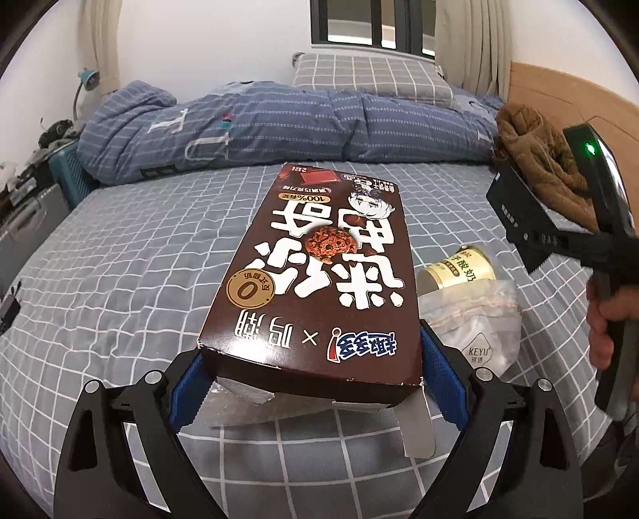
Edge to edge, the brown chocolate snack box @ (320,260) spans 9 cm.
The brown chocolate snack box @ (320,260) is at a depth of 12 cm.
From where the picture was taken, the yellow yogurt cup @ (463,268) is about 20 cm away.
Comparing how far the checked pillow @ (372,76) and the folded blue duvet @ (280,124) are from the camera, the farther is the checked pillow.
